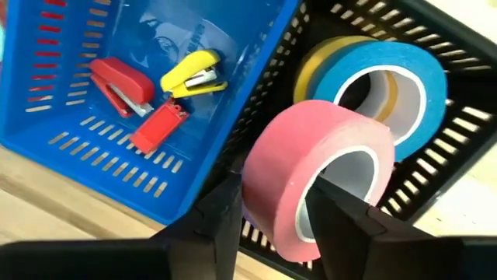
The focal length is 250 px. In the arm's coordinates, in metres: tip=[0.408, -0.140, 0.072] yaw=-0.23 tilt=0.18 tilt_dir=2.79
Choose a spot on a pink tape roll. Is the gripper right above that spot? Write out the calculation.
Pink tape roll: pixel (311, 168)
Spot straight below the gripper: (278, 182)
Offset right in the picture ≈ 0.012 m
Offset up in the picture ≈ 0.017 m
Picture right, in the arm's axes = (cos(yaw), sin(yaw)) = (cos(-0.23), sin(-0.23)) = (0.974, -0.228)
Picture up, in the arm's axes = (-sin(yaw), cos(yaw)) = (0.228, 0.974)
Move = offset right × picture right + offset up × picture up = 0.012 × (0.974, -0.228) + 0.017 × (0.228, 0.974) = (0.016, 0.014) m
Target = tip + move = (0.408, -0.140) + (0.016, 0.014) = (0.424, -0.126) m
Length of the move = √(0.016² + 0.014²) = 0.021 m
Lined up (within 0.02 m)? 0.021 ≥ 0.02, so no
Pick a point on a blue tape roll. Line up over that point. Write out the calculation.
Blue tape roll: pixel (404, 78)
Spot straight below the gripper: (278, 182)
Offset right in the picture ≈ 0.053 m
Offset up in the picture ≈ 0.043 m
Picture right, in the arm's axes = (cos(yaw), sin(yaw)) = (cos(-0.23), sin(-0.23)) = (0.974, -0.228)
Picture up, in the arm's axes = (-sin(yaw), cos(yaw)) = (0.228, 0.974)
Move = offset right × picture right + offset up × picture up = 0.053 × (0.974, -0.228) + 0.043 × (0.228, 0.974) = (0.061, 0.030) m
Target = tip + move = (0.408, -0.140) + (0.061, 0.030) = (0.469, -0.110) m
Length of the move = √(0.061² + 0.030²) = 0.068 m
Lined up before moving (within 0.02 m)? 0.068 ≥ 0.02, so no
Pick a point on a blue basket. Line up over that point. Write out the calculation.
Blue basket: pixel (101, 155)
Spot straight below the gripper: (278, 182)
Offset right in the picture ≈ -0.118 m
Offset up in the picture ≈ -0.010 m (as if seen from straight overhead; perspective puts the point's pixel above the landing spot)
Picture right, in the arm's axes = (cos(yaw), sin(yaw)) = (cos(-0.23), sin(-0.23)) = (0.974, -0.228)
Picture up, in the arm's axes = (-sin(yaw), cos(yaw)) = (0.228, 0.974)
Move = offset right × picture right + offset up × picture up = -0.118 × (0.974, -0.228) + (-0.010) × (0.228, 0.974) = (-0.117, 0.017) m
Target = tip + move = (0.408, -0.140) + (-0.117, 0.017) = (0.291, -0.123) m
Length of the move = √((-0.117)² + 0.017²) = 0.118 m
Lined up before moving (within 0.02 m)? 0.118 ≥ 0.02, so no
